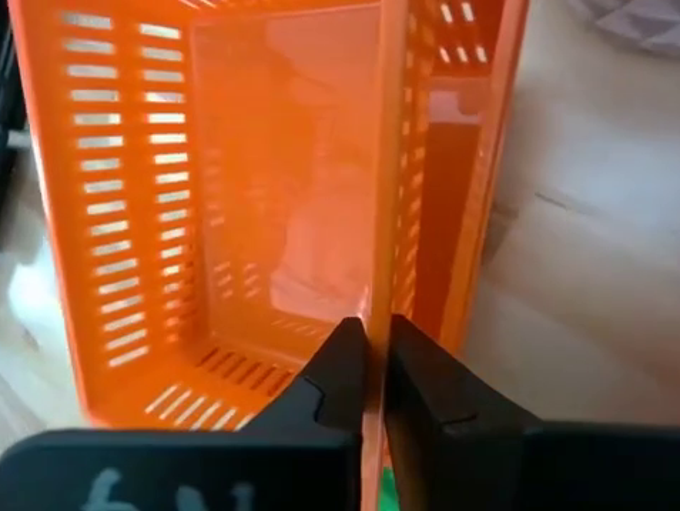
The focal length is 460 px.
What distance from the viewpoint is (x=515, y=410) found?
0.214ft

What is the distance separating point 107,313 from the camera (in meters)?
0.163

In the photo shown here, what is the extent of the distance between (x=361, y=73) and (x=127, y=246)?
10.4 cm

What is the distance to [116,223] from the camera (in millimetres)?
162

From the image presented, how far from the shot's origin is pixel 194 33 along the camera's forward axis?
0.174 m

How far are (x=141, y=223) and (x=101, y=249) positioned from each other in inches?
0.73

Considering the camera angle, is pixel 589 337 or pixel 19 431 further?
pixel 19 431

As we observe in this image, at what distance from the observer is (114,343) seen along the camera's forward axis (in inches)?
6.54

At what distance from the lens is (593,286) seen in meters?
0.180

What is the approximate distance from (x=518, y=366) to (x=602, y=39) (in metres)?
0.131

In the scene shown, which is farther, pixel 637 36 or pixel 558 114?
pixel 558 114

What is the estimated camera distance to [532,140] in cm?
19.2

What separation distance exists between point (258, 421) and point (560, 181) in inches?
6.57

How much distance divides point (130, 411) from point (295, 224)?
91mm

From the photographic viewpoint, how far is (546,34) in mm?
191

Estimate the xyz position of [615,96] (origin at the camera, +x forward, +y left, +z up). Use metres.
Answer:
(0.179, -0.103, 0.060)

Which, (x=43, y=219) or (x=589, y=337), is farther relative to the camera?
(x=43, y=219)

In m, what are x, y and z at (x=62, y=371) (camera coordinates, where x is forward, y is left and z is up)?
(0.347, 0.217, -0.091)

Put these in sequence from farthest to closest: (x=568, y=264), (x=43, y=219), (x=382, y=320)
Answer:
(x=43, y=219) > (x=568, y=264) > (x=382, y=320)

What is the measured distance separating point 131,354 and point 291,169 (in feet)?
0.307

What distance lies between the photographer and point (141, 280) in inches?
6.85

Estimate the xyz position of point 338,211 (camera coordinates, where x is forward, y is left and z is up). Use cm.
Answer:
(17.0, 0.1, 1.6)

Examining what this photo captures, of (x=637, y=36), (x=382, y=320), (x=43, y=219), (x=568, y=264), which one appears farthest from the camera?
(x=43, y=219)
